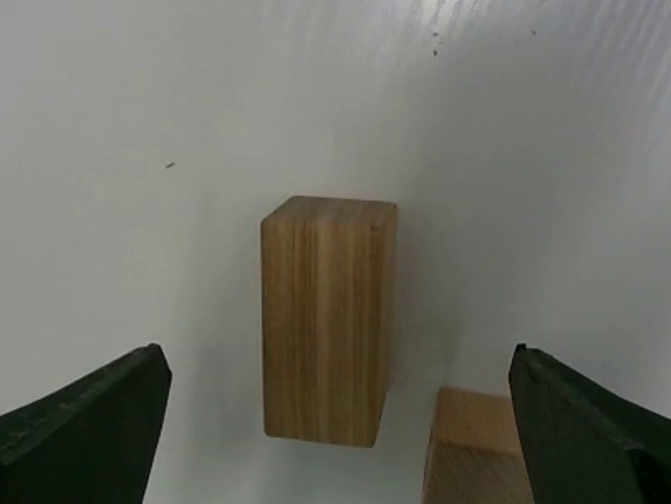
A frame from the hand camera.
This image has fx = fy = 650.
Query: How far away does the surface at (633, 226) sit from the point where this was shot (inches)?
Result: Approximately 6.4 inches.
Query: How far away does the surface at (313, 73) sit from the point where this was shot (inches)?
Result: Approximately 6.6 inches.
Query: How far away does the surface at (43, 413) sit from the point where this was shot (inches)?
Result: Approximately 4.0 inches.
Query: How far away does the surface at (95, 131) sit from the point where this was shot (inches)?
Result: Approximately 7.3 inches.
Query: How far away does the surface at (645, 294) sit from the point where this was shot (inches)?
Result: Approximately 6.6 inches.
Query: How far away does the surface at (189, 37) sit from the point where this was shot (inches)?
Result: Approximately 6.8 inches.
